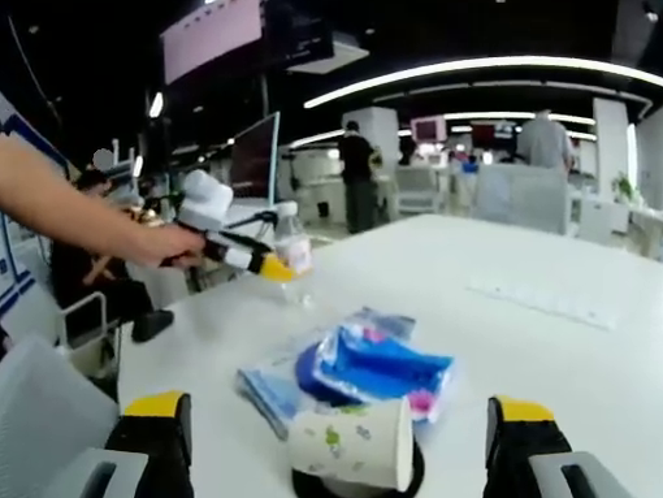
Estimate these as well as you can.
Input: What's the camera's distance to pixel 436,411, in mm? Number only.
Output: 198
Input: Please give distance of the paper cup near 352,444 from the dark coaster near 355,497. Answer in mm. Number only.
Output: 62
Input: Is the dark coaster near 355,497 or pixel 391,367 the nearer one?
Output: dark coaster near 355,497
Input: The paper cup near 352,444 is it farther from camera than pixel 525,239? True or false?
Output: False
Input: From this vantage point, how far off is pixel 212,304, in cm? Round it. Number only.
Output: 52
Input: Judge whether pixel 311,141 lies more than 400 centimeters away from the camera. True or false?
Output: True
